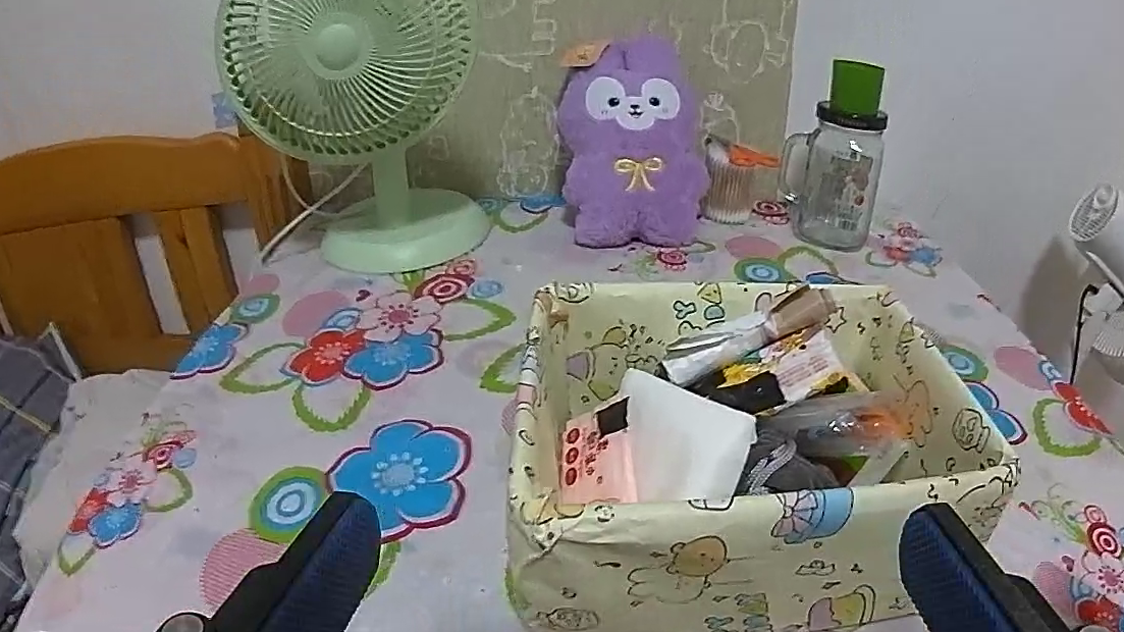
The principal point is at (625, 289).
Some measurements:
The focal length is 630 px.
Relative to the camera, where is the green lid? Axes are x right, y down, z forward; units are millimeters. [209, -221, 533]
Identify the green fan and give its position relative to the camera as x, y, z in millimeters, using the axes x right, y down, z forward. [-210, -212, 379]
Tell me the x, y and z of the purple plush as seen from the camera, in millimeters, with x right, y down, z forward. [-9, -185, 566]
